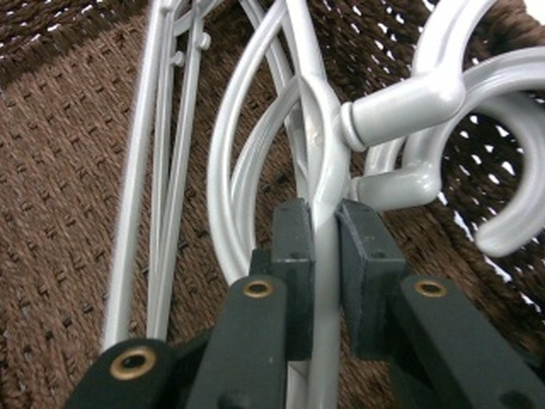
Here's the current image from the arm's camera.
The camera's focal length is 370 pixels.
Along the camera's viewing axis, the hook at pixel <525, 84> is 87 millimeters out.
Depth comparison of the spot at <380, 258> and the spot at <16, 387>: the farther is the spot at <16, 387>.
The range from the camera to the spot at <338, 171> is 95 millimeters.
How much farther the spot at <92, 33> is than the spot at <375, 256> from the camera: 187 millimeters.
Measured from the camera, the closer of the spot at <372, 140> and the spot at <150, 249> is the spot at <372, 140>.
